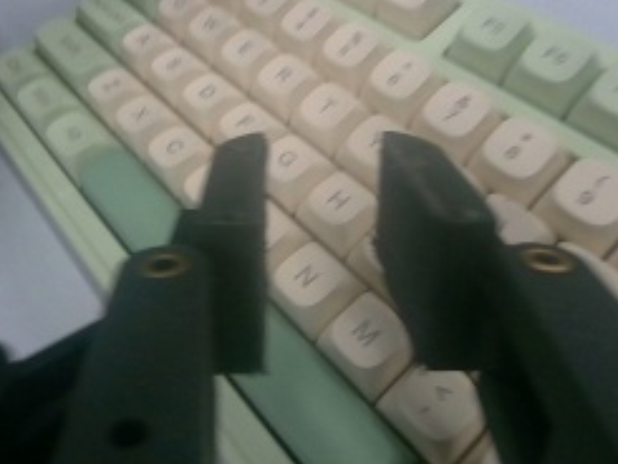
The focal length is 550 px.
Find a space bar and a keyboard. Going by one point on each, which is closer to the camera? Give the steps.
Space bar: pixel (331, 429), depth ≈ 10.9 cm
Keyboard: pixel (276, 29), depth ≈ 17.6 cm
Depths: 10.9 < 17.6
Answer: space bar
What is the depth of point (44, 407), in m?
0.062
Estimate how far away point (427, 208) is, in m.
0.074
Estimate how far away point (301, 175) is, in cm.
14.1
